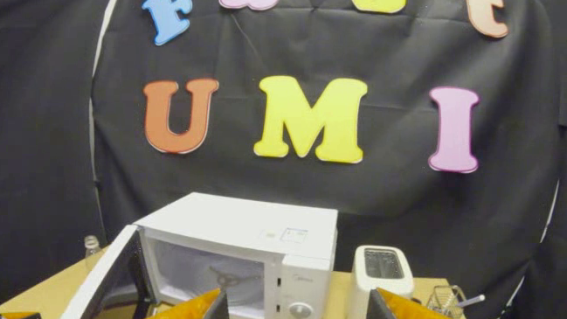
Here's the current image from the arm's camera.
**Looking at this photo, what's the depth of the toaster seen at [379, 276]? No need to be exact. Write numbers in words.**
Fifty-two centimetres.

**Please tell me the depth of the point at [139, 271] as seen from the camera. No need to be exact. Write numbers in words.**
Forty-nine centimetres.

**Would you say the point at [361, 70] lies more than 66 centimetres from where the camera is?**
Yes.

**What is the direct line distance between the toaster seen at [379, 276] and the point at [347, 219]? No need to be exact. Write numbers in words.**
Thirty-seven centimetres.

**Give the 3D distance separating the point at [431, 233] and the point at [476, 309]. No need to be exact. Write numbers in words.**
Forty-nine centimetres.

